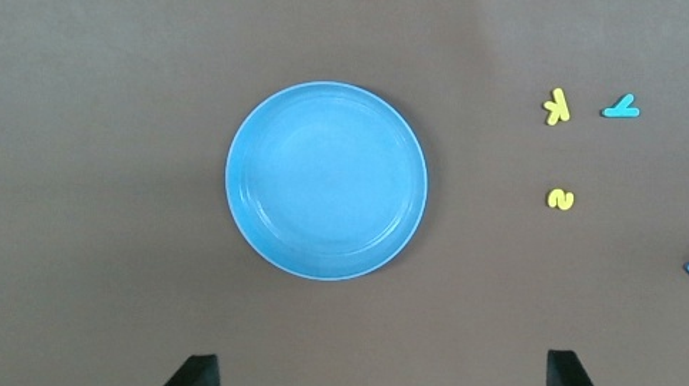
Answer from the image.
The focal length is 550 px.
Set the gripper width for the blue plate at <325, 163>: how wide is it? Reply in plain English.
The physical width of the blue plate at <325, 163> comes out to 19.7 centimeters.
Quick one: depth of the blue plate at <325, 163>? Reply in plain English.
The camera is separated from the blue plate at <325, 163> by 55.6 centimeters.
